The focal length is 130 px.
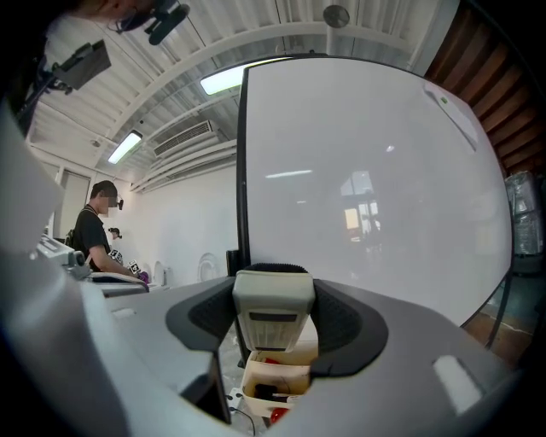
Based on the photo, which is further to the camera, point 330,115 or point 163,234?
point 163,234

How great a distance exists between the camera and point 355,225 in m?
0.185

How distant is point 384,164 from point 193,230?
2548 millimetres

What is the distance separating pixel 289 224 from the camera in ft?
0.671

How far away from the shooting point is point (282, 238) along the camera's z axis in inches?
8.03

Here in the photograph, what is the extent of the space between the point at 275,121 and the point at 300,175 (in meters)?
0.135

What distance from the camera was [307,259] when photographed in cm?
19.3

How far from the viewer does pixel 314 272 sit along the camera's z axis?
189 mm

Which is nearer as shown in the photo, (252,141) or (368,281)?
(368,281)

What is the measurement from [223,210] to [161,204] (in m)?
1.822

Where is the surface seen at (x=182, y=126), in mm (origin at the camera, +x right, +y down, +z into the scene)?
(-1432, -1393, 1508)

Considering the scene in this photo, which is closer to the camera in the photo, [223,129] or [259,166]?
[259,166]

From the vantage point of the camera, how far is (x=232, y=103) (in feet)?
4.354

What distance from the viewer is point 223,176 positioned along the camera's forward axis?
219.7 centimetres

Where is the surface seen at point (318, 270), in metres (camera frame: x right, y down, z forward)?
(0.070, 0.085, 0.188)

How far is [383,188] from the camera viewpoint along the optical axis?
18.1 cm

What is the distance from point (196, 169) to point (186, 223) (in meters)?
1.107

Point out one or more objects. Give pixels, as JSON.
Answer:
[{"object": "eraser", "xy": [273, 312]}]
